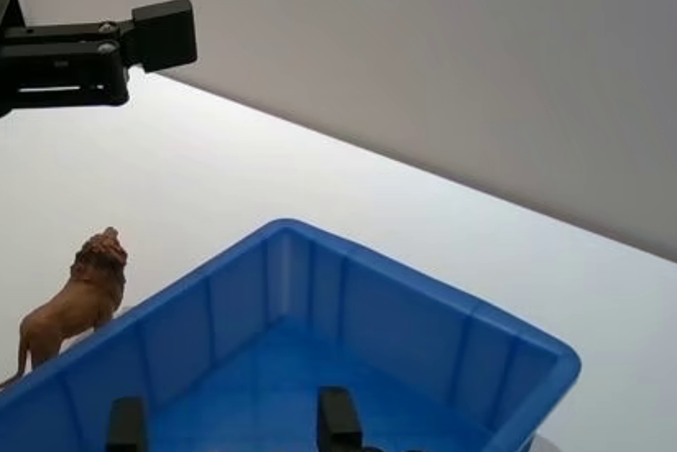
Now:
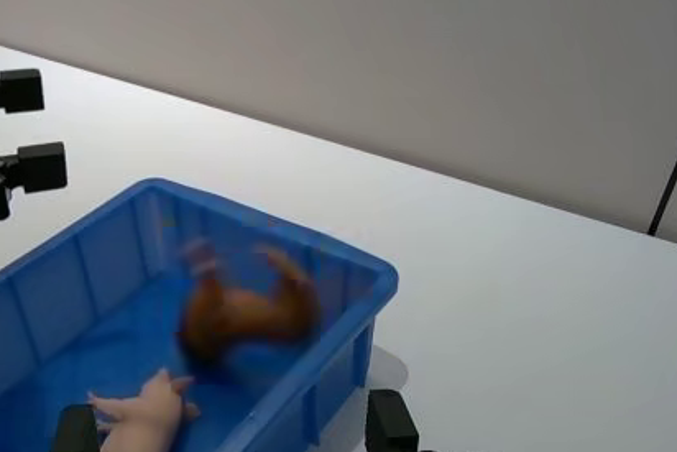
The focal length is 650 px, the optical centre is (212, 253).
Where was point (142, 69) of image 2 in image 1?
[256, 90]
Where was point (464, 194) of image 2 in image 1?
[619, 257]
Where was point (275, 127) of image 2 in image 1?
[399, 163]
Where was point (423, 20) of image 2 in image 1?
[590, 63]
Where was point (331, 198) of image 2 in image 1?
[466, 248]
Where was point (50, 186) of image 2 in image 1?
moved
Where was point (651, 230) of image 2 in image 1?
out of view
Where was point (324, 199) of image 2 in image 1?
[458, 249]
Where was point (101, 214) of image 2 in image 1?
[233, 255]
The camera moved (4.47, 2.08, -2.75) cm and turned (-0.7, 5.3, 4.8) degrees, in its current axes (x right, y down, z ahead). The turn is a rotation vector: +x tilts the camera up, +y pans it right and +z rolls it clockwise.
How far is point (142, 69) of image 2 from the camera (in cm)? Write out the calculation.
In image 1: (256, 90)
Lens distortion: small
Without the rotation = (256, 90) rotated by (0.7, -5.3, -4.8) degrees = (182, 81)
Shift in x = 182 - 142 = 40 px
Pixels from centre = 182 - 212 = -30 px
Depth = (focal length · move right - pixels from centre · move ahead) / shift = (650 · 4.47 - (-30) · (-2.75)) / 40 = (2905.5 - 82.5) / 40 = 2823 / 40 = 70.6 cm
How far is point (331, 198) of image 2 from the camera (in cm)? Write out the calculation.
In image 1: (466, 248)
Lens distortion: small
Without the rotation = (466, 248) rotated by (0.7, -5.3, -4.8) degrees = (397, 222)
Shift in x = 397 - 331 = 66 px
Pixels from centre = 397 - 212 = 185 px
Depth = (focal length · move right - pixels from centre · move ahead) / shift = (650 · 4.47 - 185 · (-2.75)) / 66 = (2905.5 - (-508.75)) / 66 = 3414.25 / 66 = 51.7 cm
